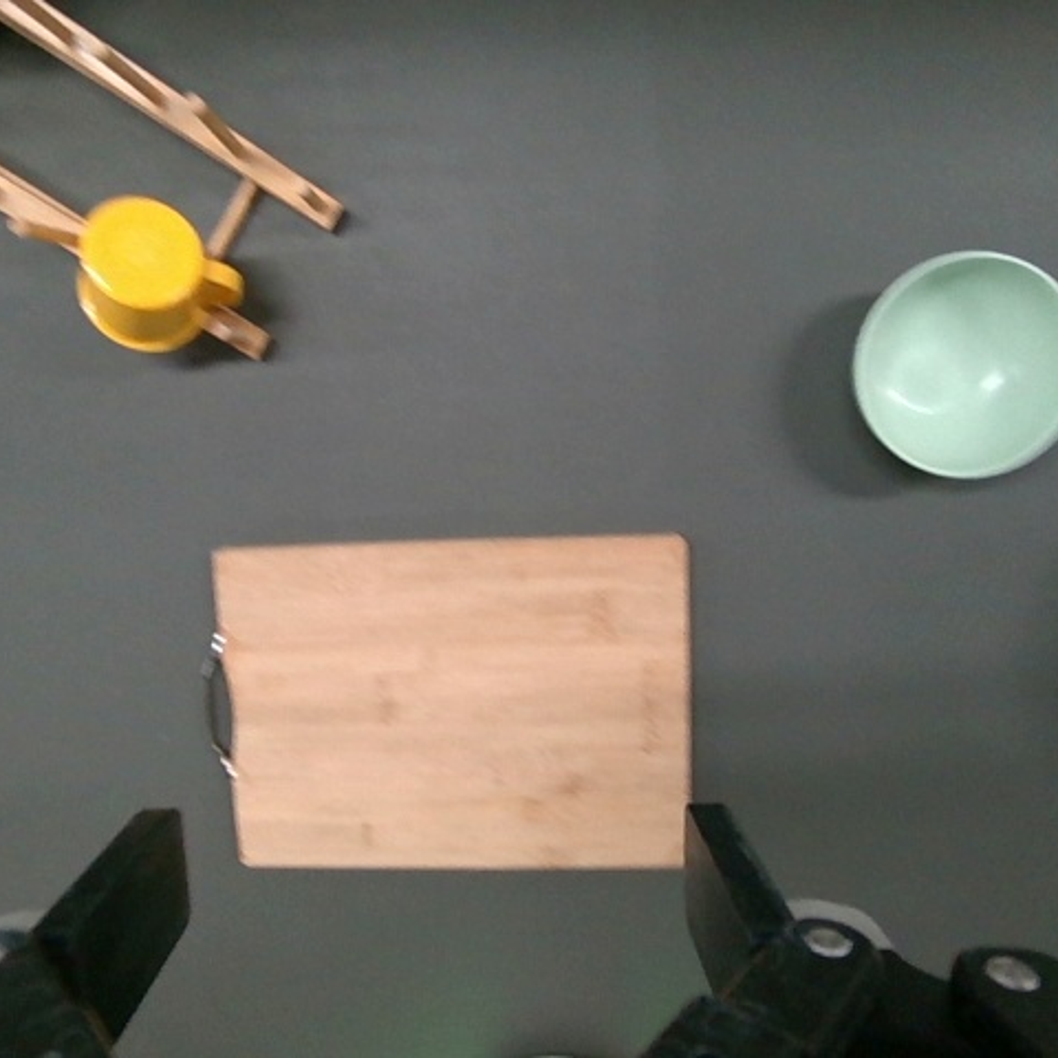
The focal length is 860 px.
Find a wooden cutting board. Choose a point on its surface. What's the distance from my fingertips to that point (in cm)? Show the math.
Where the fingertips would meet: at (438, 861), depth ≈ 16.4 cm
Wooden cutting board: at (452, 704), depth ≈ 60.9 cm
Ahead = object depth - fingertip depth = 60.9 - 16.4 = 44.5 cm
Right of the fingertips ≈ -1.7 cm
Down from the fingertips ≈ 5.6 cm
Total distance = √(ahead² + right² + down²) = √(44.5² + (-1.7)² + 5.6²) = 44.9 cm
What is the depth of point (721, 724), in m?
0.607
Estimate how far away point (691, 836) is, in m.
0.142
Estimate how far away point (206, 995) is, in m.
0.666
